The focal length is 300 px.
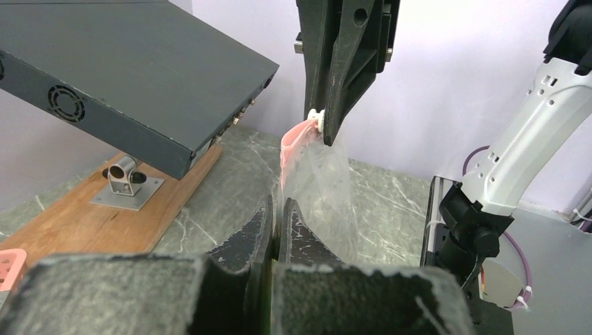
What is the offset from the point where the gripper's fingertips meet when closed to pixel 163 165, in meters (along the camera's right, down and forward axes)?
(-0.131, -0.021, 0.161)

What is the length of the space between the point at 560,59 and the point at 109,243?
0.655 meters

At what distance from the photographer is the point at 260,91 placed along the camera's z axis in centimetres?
55.9

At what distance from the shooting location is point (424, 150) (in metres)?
0.731

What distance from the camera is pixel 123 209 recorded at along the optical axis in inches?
21.60

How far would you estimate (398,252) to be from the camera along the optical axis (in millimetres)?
532

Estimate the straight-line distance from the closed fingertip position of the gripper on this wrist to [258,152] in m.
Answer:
0.643

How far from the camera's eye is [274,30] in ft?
2.401

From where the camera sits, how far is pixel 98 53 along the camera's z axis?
0.345 metres

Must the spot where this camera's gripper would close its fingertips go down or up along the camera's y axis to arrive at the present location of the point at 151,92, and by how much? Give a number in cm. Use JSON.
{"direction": "up", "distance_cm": 10.4}

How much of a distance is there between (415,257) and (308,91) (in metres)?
0.427

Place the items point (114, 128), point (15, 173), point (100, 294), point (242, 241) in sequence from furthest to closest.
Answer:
point (15, 173), point (114, 128), point (242, 241), point (100, 294)

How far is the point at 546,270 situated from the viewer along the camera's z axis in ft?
1.703

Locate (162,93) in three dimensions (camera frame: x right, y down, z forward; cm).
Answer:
(-15.3, -8.7, 34.6)

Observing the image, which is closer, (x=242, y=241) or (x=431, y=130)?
(x=242, y=241)

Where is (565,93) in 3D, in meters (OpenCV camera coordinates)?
(0.290, -0.082, 0.321)

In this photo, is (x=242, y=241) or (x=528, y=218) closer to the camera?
(x=242, y=241)

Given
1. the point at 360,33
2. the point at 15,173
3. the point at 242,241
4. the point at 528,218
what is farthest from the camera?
the point at 528,218

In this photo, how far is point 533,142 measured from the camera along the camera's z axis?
35.0cm

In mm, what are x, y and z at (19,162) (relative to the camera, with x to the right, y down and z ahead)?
(-503, -13, 542)

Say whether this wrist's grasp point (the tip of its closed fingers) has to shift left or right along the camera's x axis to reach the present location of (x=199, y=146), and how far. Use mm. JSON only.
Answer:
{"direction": "left", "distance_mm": 91}

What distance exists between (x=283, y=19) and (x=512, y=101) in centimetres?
53.0

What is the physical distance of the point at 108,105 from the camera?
0.939 ft

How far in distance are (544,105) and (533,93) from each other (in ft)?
0.071

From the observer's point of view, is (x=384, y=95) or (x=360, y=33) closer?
(x=360, y=33)

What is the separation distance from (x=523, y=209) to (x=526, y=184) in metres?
0.356

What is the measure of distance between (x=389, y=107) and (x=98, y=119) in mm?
598
